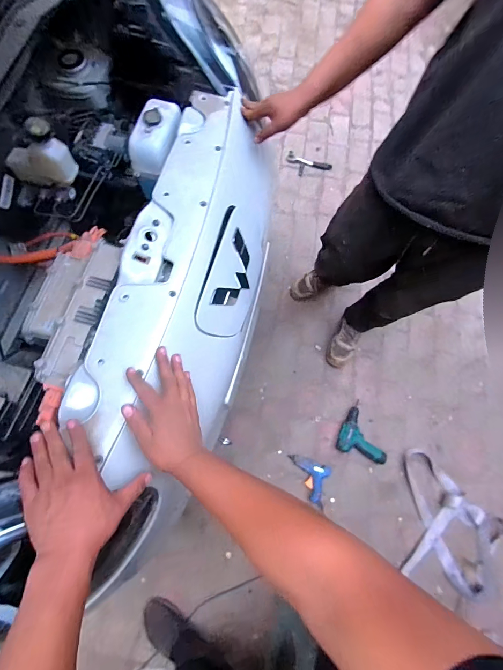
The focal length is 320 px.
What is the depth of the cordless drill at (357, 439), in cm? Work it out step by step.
Opposite edges: (350, 407), (384, 463)
True size parallel to the image plane ≈ 26.3 cm
Size in pixels = √((384 - 350)² + (463 - 407)²) = 66 px
Distance from the camera = focal length × true size / size in pixels = 320 × 26.3 / 66 = 127.5 cm
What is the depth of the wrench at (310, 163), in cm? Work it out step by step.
Opposite edges: (286, 155), (330, 170)
True size parallel to the image plane ≈ 23.4 cm
Size in pixels = √((330 - 286)² + (170 - 155)²) = 46 px
Distance from the camera = focal length × true size / size in pixels = 320 × 23.4 / 46 = 162.8 cm
